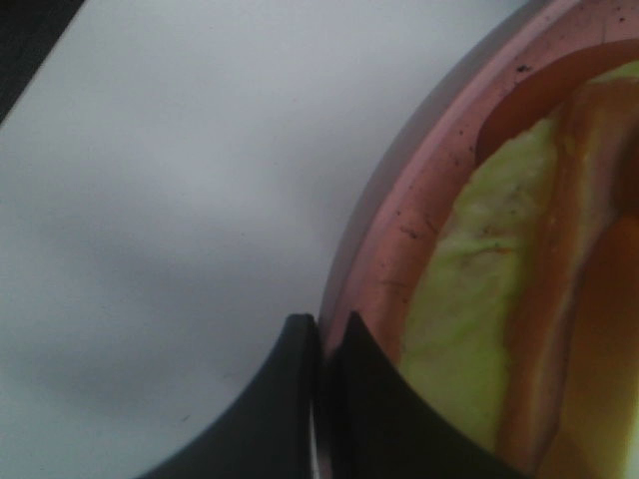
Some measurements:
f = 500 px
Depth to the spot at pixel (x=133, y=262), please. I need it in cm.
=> 22.3
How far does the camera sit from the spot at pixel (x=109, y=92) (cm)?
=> 20.1
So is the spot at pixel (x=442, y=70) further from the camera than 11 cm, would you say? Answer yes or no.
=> Yes.
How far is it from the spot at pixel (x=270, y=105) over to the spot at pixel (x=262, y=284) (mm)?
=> 86
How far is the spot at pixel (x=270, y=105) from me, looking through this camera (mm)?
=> 220
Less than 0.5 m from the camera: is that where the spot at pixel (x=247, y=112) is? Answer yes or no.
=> Yes.
